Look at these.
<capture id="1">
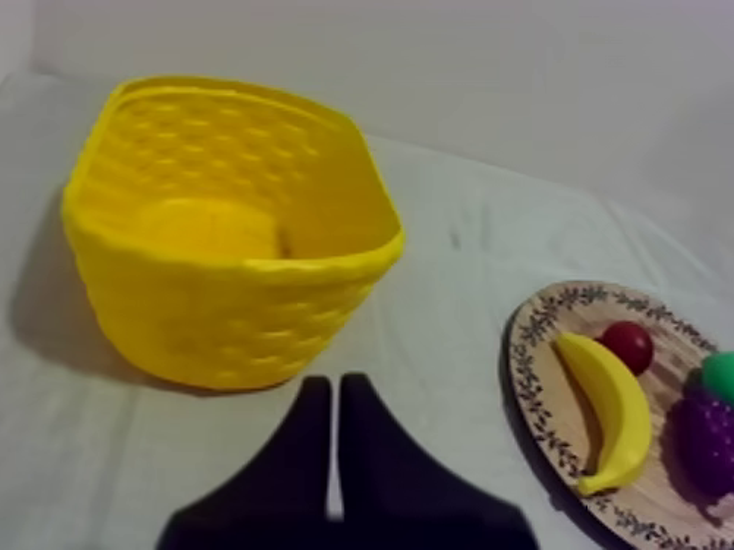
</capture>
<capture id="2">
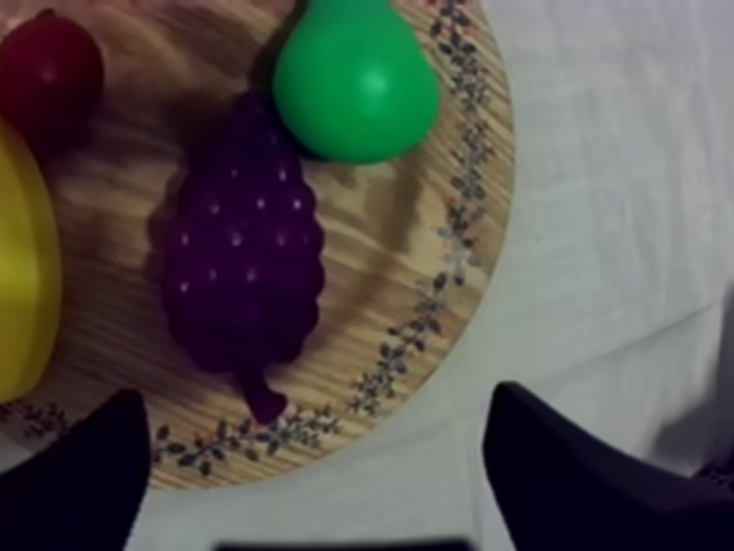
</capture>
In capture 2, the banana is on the left.
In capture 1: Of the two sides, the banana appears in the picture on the right.
